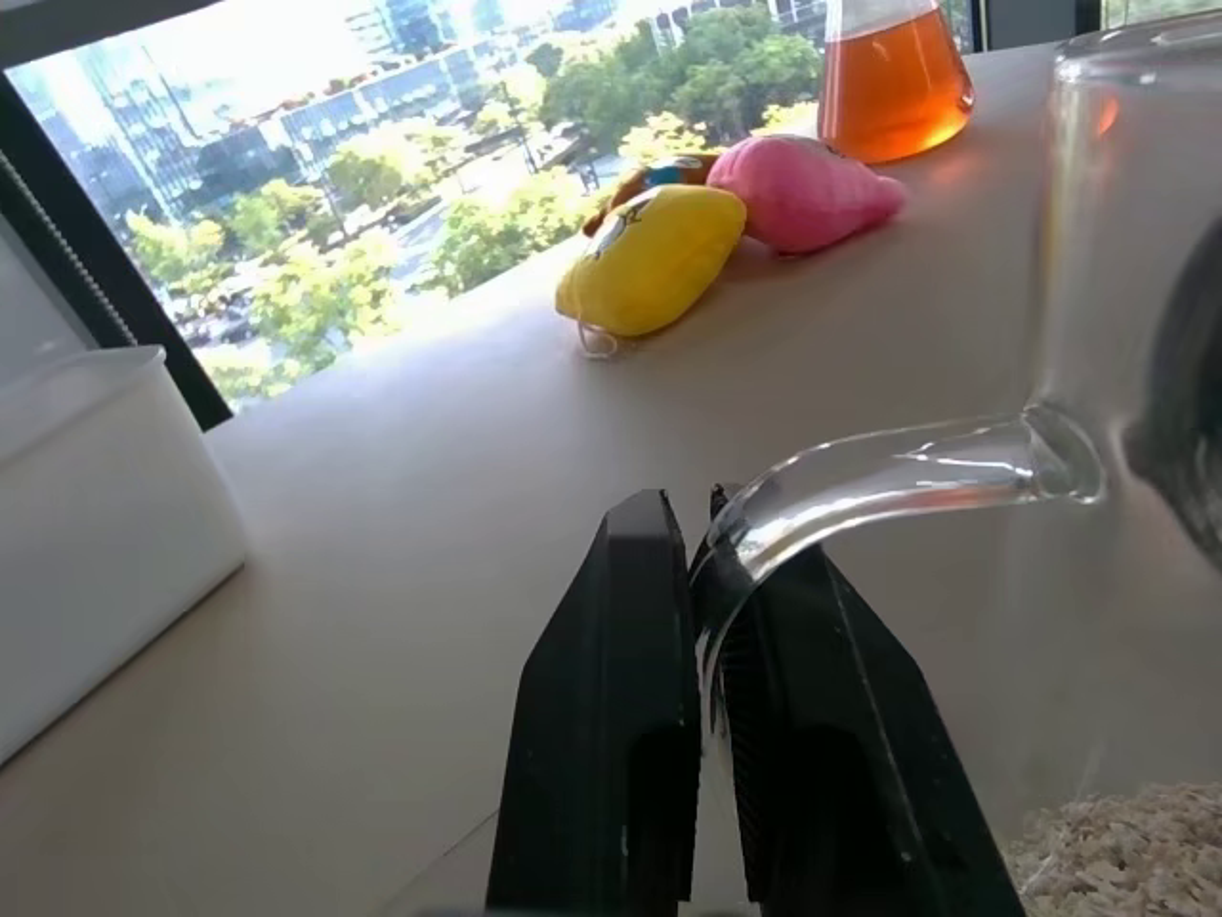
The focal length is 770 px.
The estimated width of the pink soft toy at [802, 191] is 5.5 cm.
The object referred to as the pink soft toy at [802, 191] is roughly 8.0 cm long.
The straight-line distance between the yellow soft toy at [659, 255] and the pink soft toy at [802, 191] is 7.9 cm.
